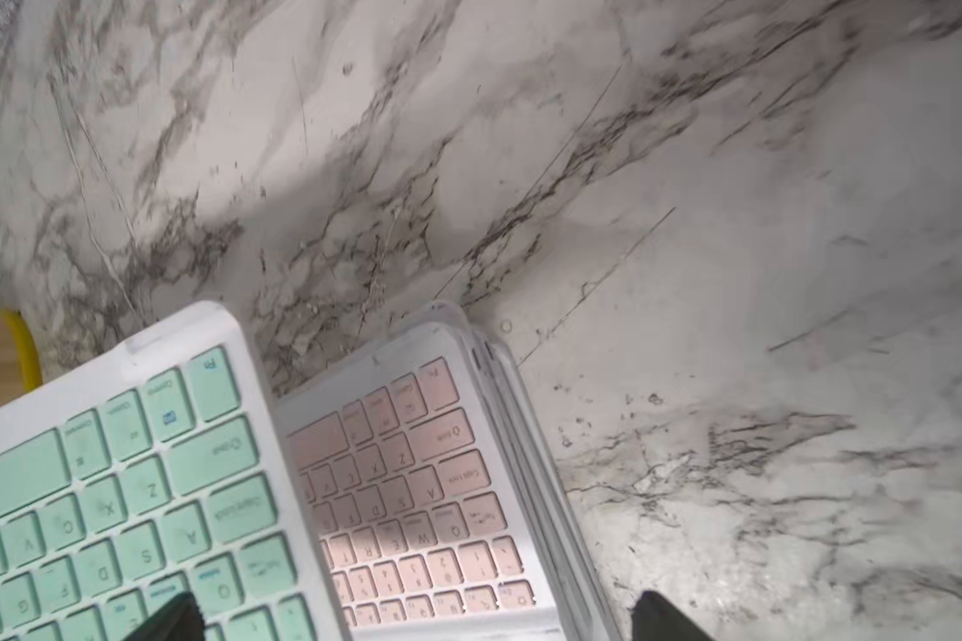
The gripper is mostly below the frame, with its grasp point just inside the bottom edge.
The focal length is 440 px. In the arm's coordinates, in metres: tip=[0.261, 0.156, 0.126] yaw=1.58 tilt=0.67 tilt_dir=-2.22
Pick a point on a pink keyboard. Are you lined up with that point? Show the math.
Pink keyboard: pixel (421, 551)
Where the gripper would land if lowered straight down: (558, 489)
Gap right in the image ~ -0.055 m
Gap up in the image ~ -0.030 m
Image right, in the arm's axes = (cos(yaw), sin(yaw)) = (cos(1.58), sin(1.58)) = (-0.009, 1.000)
Image up, in the arm's axes = (-sin(yaw), cos(yaw)) = (-1.000, -0.009)
Move = gap right * image right + gap up * image up = -0.055 * (-0.009, 1.000) + (-0.030) * (-1.000, -0.009) = (0.030, -0.055) m
New position = tip + move = (0.261, 0.156) + (0.030, -0.055) = (0.291, 0.101) m
Distance to move = sqrt(0.030**2 + (-0.055)**2) = 0.063 m
Lined up (within 0.02 m)? 0.063 >= 0.02, so no
